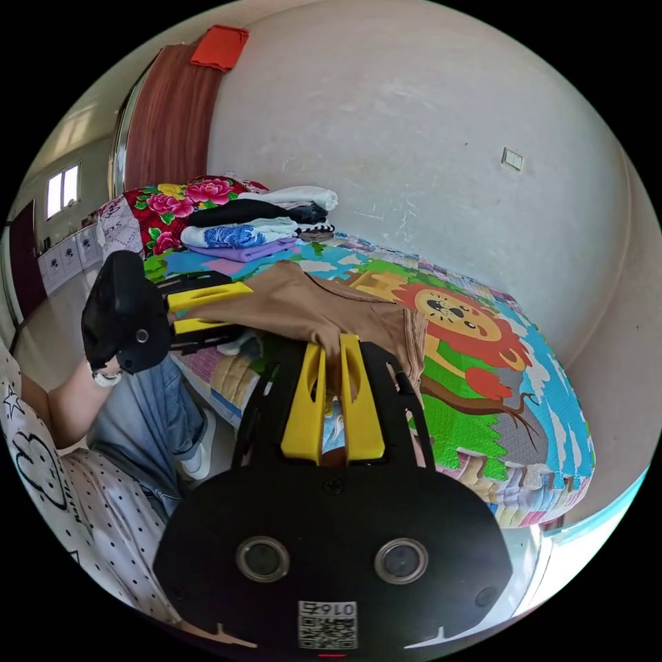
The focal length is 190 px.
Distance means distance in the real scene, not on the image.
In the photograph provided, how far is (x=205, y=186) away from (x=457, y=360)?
1763 millimetres

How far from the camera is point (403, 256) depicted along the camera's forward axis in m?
1.202

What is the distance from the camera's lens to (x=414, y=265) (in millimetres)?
1046

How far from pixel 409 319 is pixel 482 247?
1.182 metres

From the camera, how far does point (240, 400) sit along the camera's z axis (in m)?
0.328

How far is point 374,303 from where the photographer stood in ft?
1.519

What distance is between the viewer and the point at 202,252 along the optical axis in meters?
0.743

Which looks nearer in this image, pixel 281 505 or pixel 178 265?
pixel 281 505

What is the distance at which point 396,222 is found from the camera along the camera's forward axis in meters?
1.178

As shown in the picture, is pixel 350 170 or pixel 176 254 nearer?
pixel 176 254

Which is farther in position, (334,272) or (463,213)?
(463,213)

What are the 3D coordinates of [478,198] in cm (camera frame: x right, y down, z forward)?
(93.6, -88.5, 84.1)

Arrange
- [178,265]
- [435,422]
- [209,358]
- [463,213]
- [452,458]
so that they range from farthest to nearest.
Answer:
[463,213] → [178,265] → [209,358] → [435,422] → [452,458]

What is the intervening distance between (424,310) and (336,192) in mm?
1215

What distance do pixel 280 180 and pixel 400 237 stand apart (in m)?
1.113

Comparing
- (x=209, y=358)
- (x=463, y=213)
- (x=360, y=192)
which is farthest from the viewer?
(x=360, y=192)

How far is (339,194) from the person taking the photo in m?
1.212

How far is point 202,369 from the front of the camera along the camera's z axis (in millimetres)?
366

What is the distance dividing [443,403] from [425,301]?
424 mm

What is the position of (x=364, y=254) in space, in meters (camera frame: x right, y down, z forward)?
(0.176, -0.454, 1.008)

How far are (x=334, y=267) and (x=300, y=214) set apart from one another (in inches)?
18.52

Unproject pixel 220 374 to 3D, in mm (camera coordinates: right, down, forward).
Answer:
(-227, 76, 349)

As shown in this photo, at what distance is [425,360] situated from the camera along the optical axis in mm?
371
